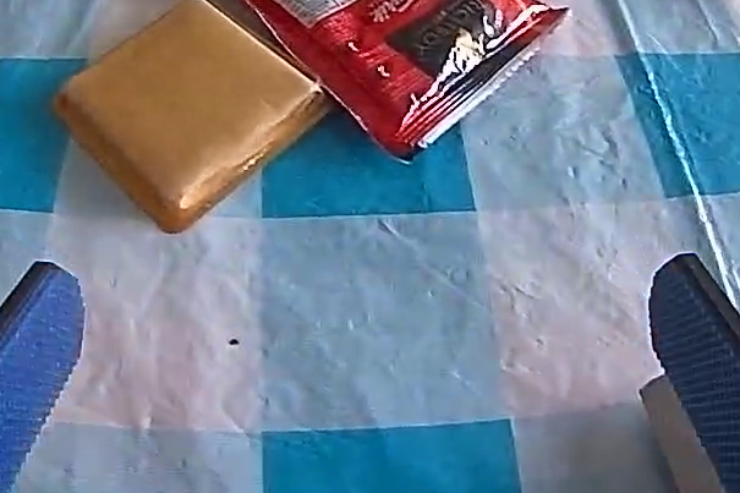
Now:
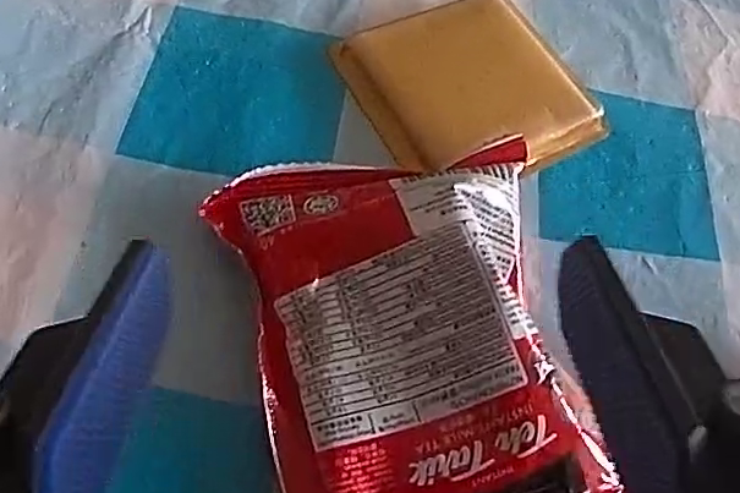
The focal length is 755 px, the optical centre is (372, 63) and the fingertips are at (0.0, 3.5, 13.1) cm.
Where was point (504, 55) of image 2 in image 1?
[212, 57]
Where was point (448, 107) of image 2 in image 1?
[158, 123]
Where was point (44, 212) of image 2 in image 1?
out of view
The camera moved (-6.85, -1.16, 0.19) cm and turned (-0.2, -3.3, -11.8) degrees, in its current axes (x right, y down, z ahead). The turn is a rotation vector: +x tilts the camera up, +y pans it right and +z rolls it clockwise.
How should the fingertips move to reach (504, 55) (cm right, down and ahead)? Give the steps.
Match in image 1: (212, 57)
Lens distortion: small
Corrected for the turn = (212, 57) rotated by (0.2, 3.3, 11.8) degrees = (261, 27)
Parallax in x = 261 - 504 = -243 px
Pixels from centre = 261 - 372 = -111 px
Depth = (focal length * move right - pixels from centre * move ahead) / parallax = (755 * (-6.85) - (-111) * 0.19) / (-243) = (-5171.75 - (-21.09)) / (-243) = -5150.66 / (-243) = 21.2 cm
Right of the camera = (x - centre x) * depth / focal length = (504 - 372) * 21.2 / 755 = 3.7 cm
Down from the camera = (y - centre y) * depth / focal length = (55 - 63) * 21.2 / 755 = -0.2 cm
From the fingertips = (right, down, depth) - fingertips = (3.7, -0.2, 21.2) - (0.0, 3.5, 13.1) = (3.7, -3.7, 8.1) cm
Between the fingers? no
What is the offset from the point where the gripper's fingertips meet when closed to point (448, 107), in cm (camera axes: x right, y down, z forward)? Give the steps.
Match in image 1: (158, 123)
Lens distortion: small
Corrected for the turn = (158, 123) rotated by (0.2, 3.3, 11.8) degrees = (197, 80)
Parallax in x = 197 - 448 = -251 px
Pixels from centre = 197 - 372 = -175 px
Depth = (focal length * move right - pixels from centre * move ahead) / parallax = (755 * (-6.85) - (-175) * 0.19) / (-251) = (-5171.75 - (-33.25)) / (-251) = -5138.5 / (-251) = 20.5 cm
Right of the camera = (x - centre x) * depth / focal length = (448 - 372) * 20.5 / 755 = 2.1 cm
Down from the camera = (y - centre y) * depth / focal length = (107 - 63) * 20.5 / 755 = 1.2 cm
From the fingertips = (right, down, depth) - fingertips = (2.1, 1.2, 20.5) - (0.0, 3.5, 13.1) = (2.1, -2.3, 7.4) cm
Between the fingers? no
